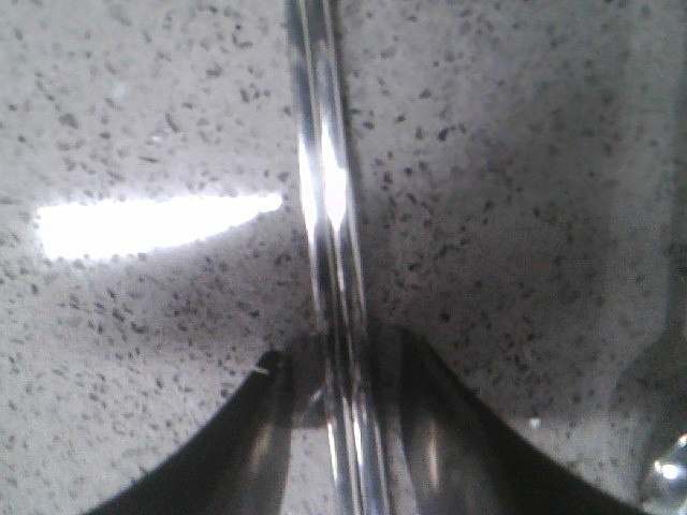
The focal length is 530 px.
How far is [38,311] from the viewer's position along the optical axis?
0.121 m

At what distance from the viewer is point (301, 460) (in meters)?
0.132

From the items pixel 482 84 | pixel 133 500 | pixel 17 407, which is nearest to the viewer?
pixel 133 500

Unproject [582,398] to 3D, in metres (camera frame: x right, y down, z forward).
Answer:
(0.057, 0.036, 0.127)

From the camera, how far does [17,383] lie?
12.6cm

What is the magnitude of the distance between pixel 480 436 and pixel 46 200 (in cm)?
9.8

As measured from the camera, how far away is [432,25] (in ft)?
0.339

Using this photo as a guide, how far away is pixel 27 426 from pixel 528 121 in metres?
0.135

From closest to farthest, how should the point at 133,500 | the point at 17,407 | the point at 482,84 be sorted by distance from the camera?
the point at 133,500
the point at 482,84
the point at 17,407

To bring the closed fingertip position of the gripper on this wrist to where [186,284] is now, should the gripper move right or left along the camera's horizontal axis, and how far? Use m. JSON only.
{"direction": "left", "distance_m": 0.038}

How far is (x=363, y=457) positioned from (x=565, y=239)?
71 mm

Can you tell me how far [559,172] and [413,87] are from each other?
0.035 m

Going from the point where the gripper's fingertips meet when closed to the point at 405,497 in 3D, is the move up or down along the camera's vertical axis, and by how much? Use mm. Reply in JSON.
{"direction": "down", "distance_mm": 32}

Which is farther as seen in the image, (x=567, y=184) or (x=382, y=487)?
(x=382, y=487)

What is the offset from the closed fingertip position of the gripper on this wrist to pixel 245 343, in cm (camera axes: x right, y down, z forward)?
(-2.5, -0.9, 0.7)

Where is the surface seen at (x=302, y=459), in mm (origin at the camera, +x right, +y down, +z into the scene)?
(-9, 53, 132)

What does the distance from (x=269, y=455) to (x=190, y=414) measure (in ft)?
0.160

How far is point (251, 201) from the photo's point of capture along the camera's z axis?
0.372 feet

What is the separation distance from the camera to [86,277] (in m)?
0.119

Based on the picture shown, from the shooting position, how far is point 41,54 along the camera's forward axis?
106 mm

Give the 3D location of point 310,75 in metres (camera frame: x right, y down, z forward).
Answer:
(-0.006, -0.034, 0.106)

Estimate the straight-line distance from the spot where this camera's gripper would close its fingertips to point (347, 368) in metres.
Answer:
0.008

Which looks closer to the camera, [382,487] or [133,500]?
[133,500]

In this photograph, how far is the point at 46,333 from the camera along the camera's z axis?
0.402 ft

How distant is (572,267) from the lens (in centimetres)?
11.7

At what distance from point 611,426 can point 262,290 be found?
90 millimetres

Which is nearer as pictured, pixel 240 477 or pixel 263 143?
pixel 240 477
